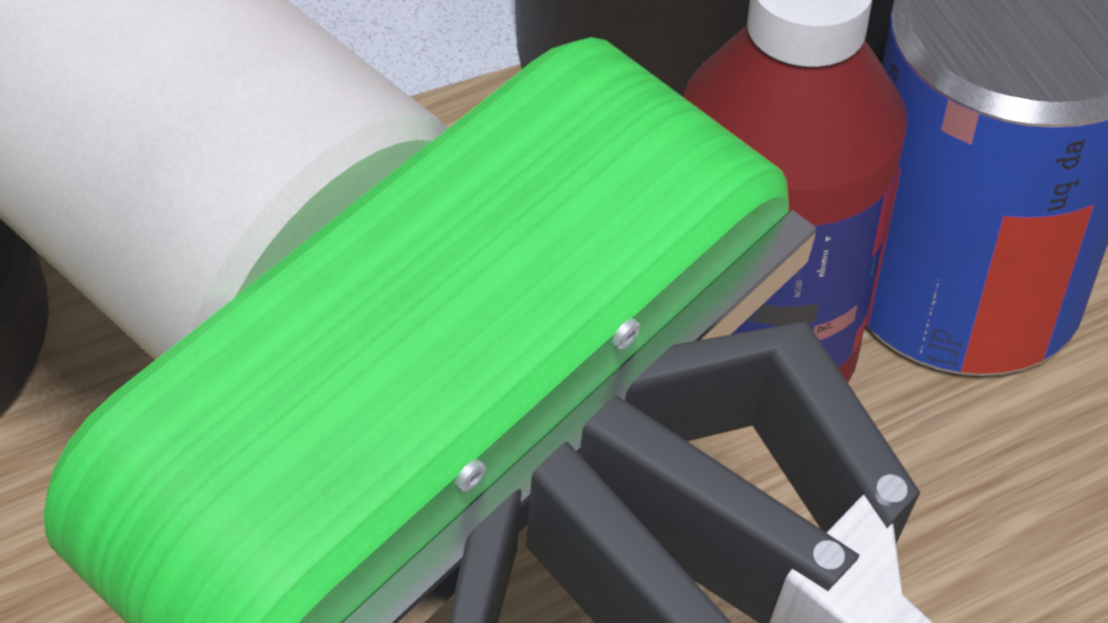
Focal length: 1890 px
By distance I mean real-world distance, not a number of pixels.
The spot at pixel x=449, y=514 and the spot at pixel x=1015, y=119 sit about 25.6 cm from each other.
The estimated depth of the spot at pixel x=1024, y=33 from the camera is 50.0 cm.
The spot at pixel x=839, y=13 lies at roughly 46.3 cm from the camera.
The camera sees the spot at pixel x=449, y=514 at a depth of 28.1 cm.
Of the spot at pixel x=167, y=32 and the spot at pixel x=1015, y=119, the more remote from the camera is the spot at pixel x=1015, y=119.
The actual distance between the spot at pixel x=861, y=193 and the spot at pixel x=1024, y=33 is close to 6.3 cm.
